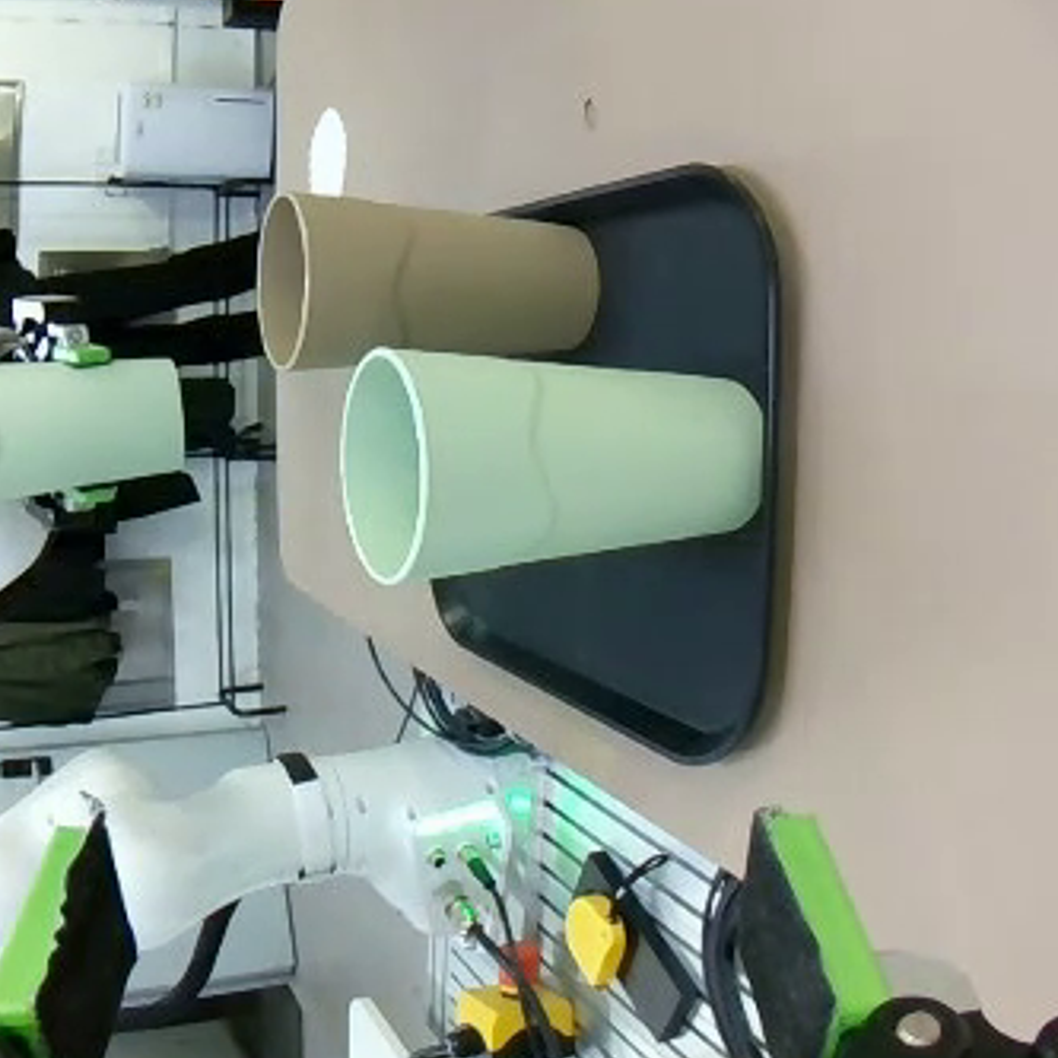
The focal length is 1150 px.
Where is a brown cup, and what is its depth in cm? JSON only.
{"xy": [357, 274], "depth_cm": 50.7}
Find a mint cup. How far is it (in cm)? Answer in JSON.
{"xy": [478, 459], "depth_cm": 39.2}
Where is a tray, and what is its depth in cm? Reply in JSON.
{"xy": [656, 640], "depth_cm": 54.1}
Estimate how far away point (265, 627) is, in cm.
448.2
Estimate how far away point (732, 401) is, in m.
0.454
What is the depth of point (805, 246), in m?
0.426
